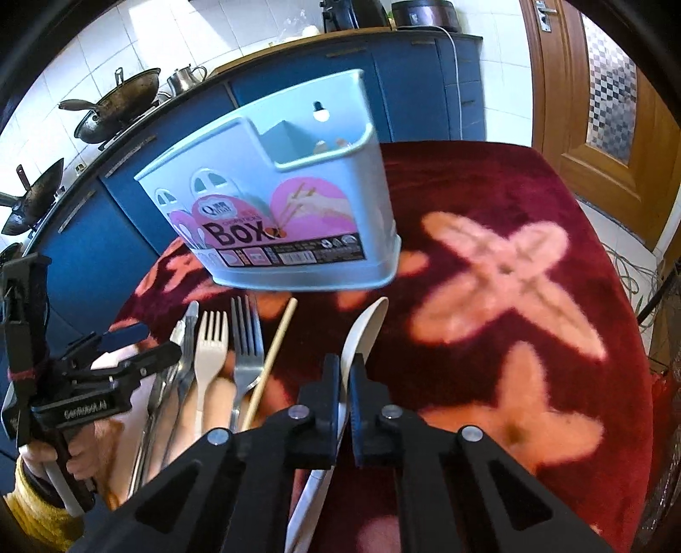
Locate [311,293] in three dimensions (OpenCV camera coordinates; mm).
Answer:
(-23, -1, 198)

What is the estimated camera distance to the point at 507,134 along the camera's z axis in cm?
101.0

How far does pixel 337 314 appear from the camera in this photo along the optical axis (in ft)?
0.584

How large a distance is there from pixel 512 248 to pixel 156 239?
72.9cm

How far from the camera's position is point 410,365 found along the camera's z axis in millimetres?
140

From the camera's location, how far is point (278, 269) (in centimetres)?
19.6

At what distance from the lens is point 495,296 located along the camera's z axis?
15.3 centimetres

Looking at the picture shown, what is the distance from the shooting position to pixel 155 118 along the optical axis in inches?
14.80

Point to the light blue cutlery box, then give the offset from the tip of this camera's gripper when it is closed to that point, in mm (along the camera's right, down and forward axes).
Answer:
[297,212], offset (-27, -85, 18)

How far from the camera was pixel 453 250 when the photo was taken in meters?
0.188

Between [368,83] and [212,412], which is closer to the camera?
[212,412]

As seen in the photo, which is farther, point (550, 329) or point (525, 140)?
point (525, 140)

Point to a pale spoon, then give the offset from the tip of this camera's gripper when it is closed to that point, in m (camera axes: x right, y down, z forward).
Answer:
(365, 329), offset (0.012, -0.018, 0.010)

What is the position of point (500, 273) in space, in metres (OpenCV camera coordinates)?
(0.114, -0.016, 0.162)

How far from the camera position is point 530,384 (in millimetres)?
108

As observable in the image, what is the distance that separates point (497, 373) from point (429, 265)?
9.5cm

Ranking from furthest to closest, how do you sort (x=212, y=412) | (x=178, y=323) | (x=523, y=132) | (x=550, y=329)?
(x=523, y=132), (x=178, y=323), (x=212, y=412), (x=550, y=329)

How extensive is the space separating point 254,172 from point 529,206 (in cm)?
24.2

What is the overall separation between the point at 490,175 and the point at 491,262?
144 millimetres
